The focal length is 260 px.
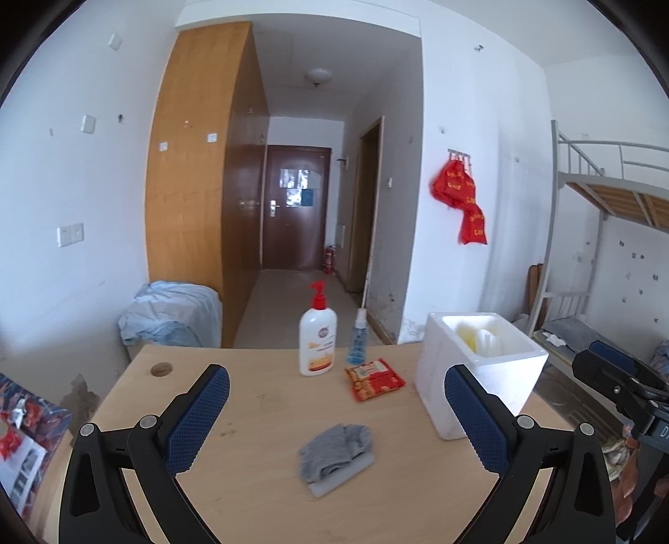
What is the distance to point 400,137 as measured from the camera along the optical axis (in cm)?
173.4

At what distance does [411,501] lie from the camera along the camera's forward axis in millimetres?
244

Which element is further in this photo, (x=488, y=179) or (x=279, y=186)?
(x=279, y=186)

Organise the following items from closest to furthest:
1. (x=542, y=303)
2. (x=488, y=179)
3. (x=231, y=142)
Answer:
(x=231, y=142) → (x=488, y=179) → (x=542, y=303)

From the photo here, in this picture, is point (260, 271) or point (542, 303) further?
point (260, 271)

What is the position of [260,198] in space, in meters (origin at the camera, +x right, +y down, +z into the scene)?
(-1.121, -1.368, 3.518)

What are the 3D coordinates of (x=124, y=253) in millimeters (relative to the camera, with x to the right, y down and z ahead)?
(-1259, -223, 1135)

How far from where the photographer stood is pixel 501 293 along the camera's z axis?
76.78 inches

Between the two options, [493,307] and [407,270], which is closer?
[407,270]

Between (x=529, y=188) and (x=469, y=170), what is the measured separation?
2.515ft

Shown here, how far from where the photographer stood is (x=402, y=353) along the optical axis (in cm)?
61.8

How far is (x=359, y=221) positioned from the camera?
2.992m

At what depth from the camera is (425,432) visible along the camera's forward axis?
0.369 m

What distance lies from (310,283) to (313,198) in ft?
4.516

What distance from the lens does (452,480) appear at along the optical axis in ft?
0.887

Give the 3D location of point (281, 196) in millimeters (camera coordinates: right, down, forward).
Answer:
(-852, -1473, 3774)

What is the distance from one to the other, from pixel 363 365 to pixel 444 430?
0.724 feet

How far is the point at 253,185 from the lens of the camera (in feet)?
8.814

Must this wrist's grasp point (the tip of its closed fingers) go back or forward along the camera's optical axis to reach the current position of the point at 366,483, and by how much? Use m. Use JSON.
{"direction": "forward", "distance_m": 0.148}

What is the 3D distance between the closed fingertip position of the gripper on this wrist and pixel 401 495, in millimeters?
284

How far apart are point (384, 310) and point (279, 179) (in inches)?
108.50

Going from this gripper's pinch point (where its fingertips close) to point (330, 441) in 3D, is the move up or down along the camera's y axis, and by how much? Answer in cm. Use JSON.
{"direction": "down", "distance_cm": 18.8}

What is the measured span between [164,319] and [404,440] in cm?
127.2

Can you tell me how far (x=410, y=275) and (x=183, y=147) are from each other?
69.40 inches

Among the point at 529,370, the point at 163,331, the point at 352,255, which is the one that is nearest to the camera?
the point at 529,370

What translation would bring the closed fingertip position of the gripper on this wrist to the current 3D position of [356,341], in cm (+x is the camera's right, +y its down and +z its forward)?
(4.3, 7.4, 41.9)

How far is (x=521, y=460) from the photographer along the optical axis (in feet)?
0.147
